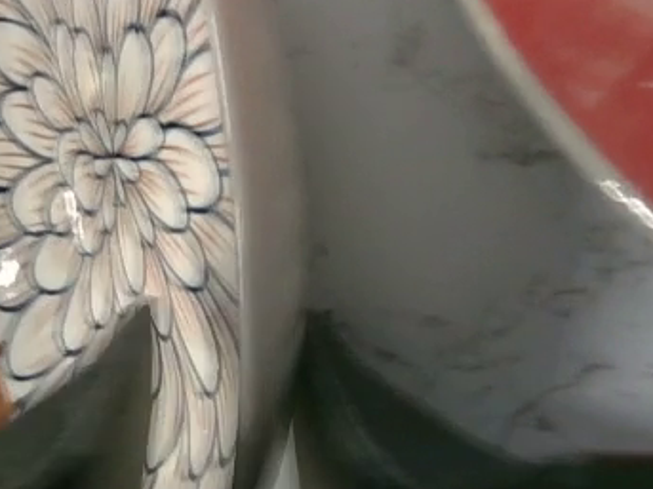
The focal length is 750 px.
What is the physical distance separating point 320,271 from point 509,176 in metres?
0.047

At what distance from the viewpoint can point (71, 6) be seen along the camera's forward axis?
7.10 inches

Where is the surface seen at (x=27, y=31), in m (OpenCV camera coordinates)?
(-0.083, -0.059, 0.196)

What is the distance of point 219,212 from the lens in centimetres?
14.9

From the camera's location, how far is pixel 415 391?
135 millimetres

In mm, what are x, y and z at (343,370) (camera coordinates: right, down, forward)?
(2, 18, 108)

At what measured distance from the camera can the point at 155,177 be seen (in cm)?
16.7

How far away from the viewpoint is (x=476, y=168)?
122 mm

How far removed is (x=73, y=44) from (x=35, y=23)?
19 millimetres

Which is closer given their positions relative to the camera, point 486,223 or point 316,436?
point 316,436

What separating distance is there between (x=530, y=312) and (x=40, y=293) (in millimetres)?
145

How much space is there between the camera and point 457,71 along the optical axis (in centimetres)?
12.3

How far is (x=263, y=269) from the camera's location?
0.104 meters

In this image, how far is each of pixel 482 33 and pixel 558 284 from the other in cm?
4.4

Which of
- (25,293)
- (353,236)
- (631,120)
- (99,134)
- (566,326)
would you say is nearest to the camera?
(631,120)

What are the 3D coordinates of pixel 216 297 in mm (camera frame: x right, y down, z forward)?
(-23, 11, 153)

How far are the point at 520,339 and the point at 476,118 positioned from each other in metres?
0.035

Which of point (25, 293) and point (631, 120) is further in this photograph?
point (25, 293)

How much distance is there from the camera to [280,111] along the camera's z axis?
0.109 metres

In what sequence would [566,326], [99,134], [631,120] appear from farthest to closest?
[99,134]
[566,326]
[631,120]

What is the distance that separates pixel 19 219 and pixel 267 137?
0.136 m

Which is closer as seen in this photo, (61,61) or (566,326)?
(566,326)

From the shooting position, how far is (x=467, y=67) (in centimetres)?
12.1
